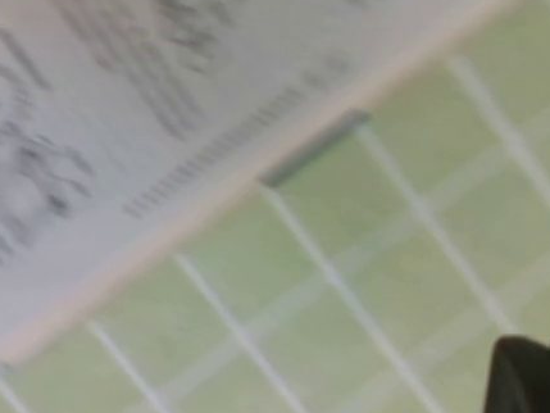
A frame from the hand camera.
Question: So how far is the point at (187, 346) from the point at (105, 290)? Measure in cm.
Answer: 3.7 centimetres.

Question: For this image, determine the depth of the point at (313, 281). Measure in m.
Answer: 0.281 metres.

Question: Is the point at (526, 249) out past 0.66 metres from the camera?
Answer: Nope.

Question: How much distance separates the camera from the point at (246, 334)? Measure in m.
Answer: 0.281 metres.

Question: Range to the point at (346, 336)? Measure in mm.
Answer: 285 millimetres.

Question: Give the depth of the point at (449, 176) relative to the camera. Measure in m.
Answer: 0.280 metres.

